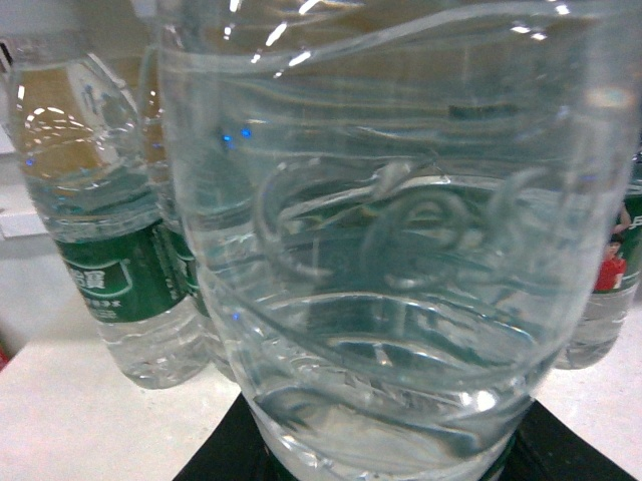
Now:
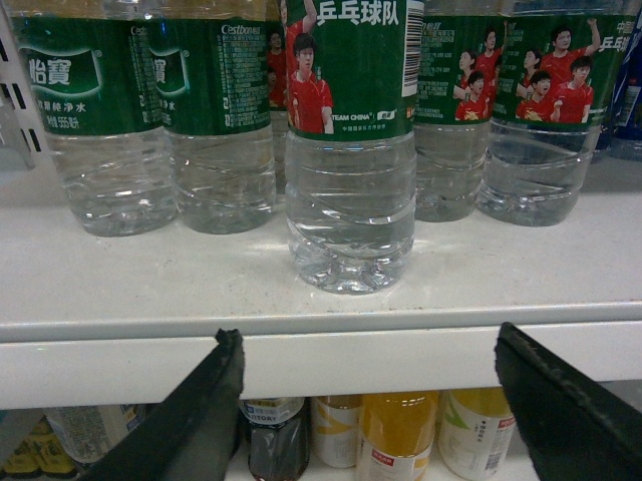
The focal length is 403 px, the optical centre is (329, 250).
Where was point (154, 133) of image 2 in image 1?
[183, 306]
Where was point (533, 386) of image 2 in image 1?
on the gripper
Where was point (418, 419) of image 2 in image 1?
out of view
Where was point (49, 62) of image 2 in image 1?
[86, 273]
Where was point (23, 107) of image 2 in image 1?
hidden
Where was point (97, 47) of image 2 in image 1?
[125, 257]
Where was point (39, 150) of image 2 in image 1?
hidden
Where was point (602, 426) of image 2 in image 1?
on the gripper
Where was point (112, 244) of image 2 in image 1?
[155, 397]
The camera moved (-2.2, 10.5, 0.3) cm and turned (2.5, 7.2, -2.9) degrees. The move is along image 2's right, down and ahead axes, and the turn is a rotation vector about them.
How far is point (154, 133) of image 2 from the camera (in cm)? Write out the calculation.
Same point in image 1: (183, 306)
Lens distortion: small
Corrected for the turn = (183, 306) rotated by (-2.5, -7.2, 2.9) degrees = (118, 318)
Parallax in y = 318 − 133 = 185 px
Pixels from centre = 318 − 250 = 68 px
Depth = (focal length × move down − pixels from centre × move ahead) ÷ parallax = (403 × 10.5 − 68 × 0.3) ÷ 185 = (4231.5 − 20.4) ÷ 185 = 4211.1 ÷ 185 = 22.8 cm
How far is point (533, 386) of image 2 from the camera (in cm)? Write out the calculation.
Same point in image 1: it moves with the camera, so can't triangulate
Depth ≈ 8.3 cm
